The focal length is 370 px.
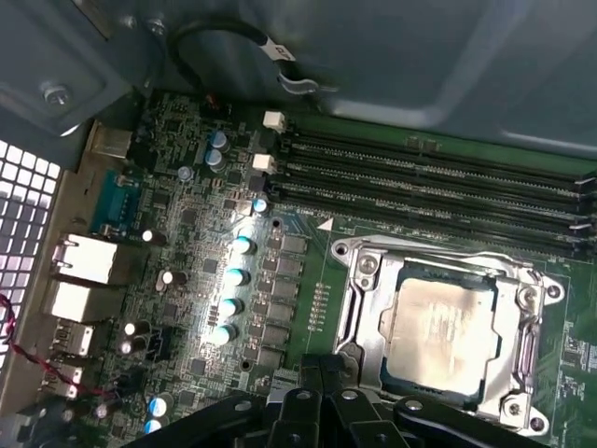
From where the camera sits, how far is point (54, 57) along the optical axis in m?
0.11

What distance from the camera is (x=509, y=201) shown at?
0.548ft

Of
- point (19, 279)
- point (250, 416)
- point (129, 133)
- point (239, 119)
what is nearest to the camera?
point (250, 416)

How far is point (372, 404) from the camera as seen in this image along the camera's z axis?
0.11 metres

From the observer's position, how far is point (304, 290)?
0.17 meters

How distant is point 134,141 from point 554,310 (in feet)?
0.66

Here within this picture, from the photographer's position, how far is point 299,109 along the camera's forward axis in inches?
7.18

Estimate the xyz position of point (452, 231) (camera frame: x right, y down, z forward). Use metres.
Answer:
(0.071, 0.001, 0.168)

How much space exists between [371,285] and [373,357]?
0.101 feet

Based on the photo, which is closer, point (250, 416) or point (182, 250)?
point (250, 416)

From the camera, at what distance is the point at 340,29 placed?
0.409 ft

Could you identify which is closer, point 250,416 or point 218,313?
point 250,416

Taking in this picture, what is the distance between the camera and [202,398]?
16.7cm

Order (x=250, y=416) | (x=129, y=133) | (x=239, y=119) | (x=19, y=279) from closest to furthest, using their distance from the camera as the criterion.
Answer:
(x=250, y=416), (x=19, y=279), (x=129, y=133), (x=239, y=119)

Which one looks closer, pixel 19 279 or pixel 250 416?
pixel 250 416

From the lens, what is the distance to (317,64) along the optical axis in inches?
5.89

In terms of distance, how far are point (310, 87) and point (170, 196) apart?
0.09m

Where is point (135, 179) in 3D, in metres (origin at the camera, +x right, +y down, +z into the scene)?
(-0.081, -0.025, 0.185)

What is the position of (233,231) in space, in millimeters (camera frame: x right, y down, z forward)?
(-30, 1, 177)

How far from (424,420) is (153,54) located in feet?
0.52

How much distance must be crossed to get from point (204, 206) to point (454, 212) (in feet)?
0.39

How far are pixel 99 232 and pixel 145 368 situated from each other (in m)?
0.07

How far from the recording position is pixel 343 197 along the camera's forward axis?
0.17m
